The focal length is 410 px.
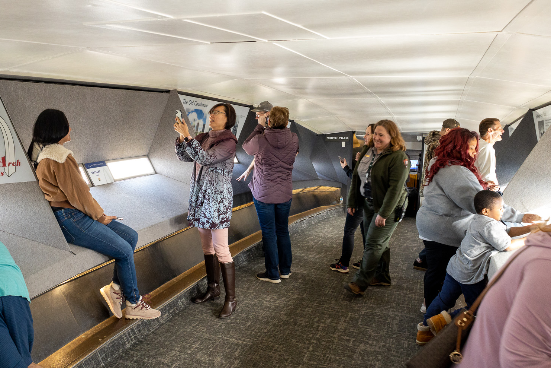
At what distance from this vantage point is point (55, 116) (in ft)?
9.70

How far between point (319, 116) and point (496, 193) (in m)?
5.79

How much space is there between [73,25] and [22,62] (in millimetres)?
1138

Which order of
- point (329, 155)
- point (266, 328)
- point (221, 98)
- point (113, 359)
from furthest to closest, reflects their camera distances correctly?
point (329, 155)
point (221, 98)
point (266, 328)
point (113, 359)

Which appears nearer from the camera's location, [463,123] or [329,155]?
[463,123]

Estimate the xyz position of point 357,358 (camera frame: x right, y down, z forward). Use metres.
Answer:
(0.60, 1.30, 3.07)

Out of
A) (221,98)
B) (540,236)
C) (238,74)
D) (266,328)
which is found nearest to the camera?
(540,236)

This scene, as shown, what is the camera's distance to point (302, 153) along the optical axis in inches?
415

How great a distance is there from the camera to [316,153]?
11281 mm

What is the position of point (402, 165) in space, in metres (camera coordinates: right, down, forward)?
(1.14, -0.16, 3.80)

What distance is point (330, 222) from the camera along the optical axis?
8085mm

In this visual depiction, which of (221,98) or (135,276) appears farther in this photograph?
(221,98)

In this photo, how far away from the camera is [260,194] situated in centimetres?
422

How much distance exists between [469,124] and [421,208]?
6038 millimetres

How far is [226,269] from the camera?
3.66 meters

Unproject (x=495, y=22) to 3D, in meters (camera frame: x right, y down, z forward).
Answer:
(1.08, -0.80, 2.15)

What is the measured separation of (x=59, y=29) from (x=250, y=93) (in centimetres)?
387

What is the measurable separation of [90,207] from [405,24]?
251cm

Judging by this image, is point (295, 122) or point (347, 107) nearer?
point (347, 107)

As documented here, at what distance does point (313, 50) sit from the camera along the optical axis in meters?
2.98

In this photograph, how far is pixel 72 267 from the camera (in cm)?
306

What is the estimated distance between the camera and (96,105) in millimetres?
4356

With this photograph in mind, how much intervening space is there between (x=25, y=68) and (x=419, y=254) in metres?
4.64
